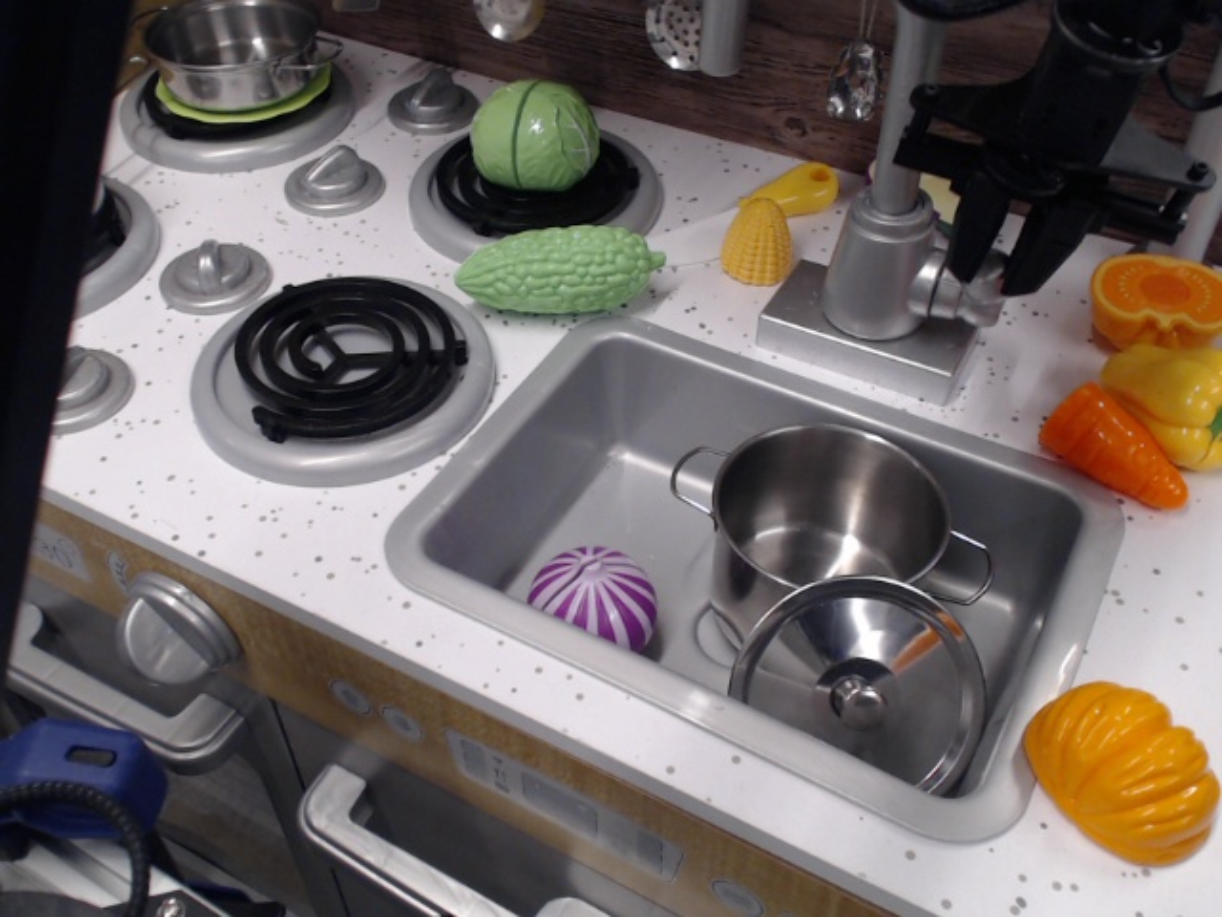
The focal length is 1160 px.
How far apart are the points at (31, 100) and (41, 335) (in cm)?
2.7
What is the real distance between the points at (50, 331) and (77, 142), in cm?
2.2
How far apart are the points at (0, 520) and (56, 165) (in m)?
0.044
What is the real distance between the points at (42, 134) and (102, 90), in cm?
0.8
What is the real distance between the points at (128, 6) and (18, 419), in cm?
4.8
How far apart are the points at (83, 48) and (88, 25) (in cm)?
0.2
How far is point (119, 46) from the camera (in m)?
0.121
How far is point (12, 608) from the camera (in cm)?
14.7
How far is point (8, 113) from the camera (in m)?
0.116
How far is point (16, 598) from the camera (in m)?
0.147
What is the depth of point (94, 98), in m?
0.122
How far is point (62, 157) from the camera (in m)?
0.122
